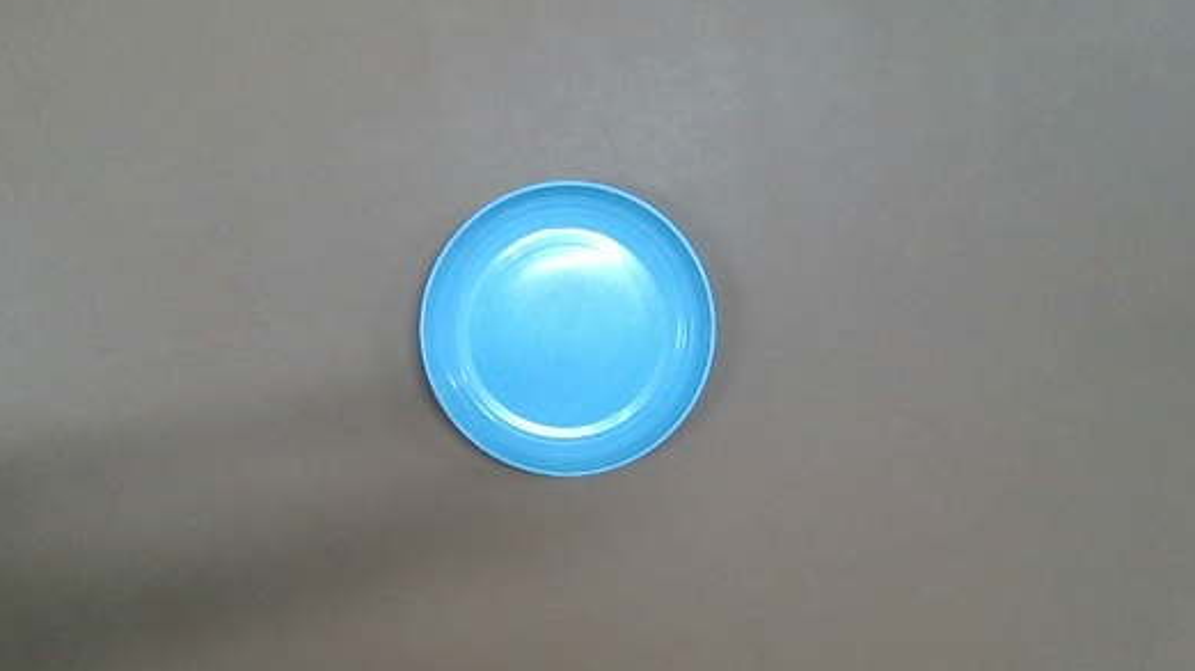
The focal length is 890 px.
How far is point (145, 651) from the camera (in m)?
0.64
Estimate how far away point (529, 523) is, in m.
0.63
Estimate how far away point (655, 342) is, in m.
0.61
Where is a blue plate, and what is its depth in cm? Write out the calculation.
Position in the image: (568, 328)
Endpoints: (463, 433), (671, 224)
Apparent size = sqrt((671 - 463)^2 + (433 - 224)^2) = 295 px
Real size ≈ 19.7 cm
Depth = focal length * real size / apparent size = 890 * 19.7 / 295 = 59.4 cm
